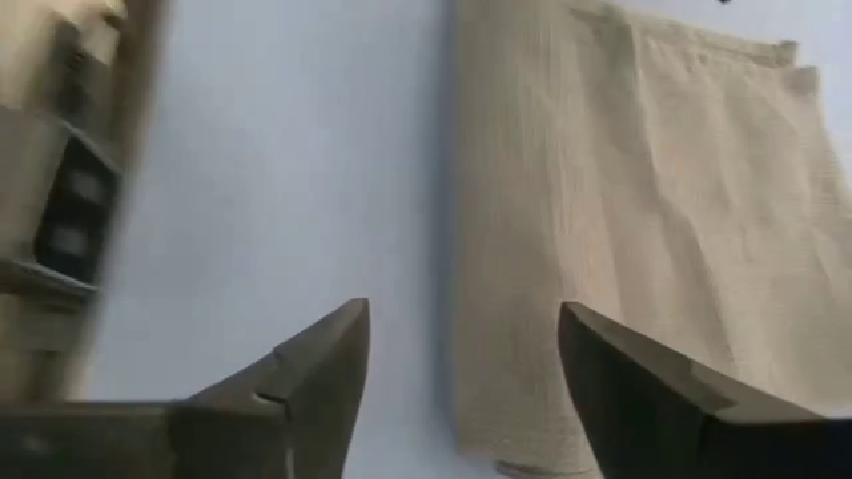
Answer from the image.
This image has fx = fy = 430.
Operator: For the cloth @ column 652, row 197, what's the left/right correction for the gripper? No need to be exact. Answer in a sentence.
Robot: I need to move sideways to line up with the cloth @ column 652, row 197, and the move is 11 cm right.
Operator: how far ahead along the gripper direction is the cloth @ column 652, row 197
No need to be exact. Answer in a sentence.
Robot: Looking down the gripper's axis, the fingertips are behind the cloth @ column 652, row 197 by 13 cm.
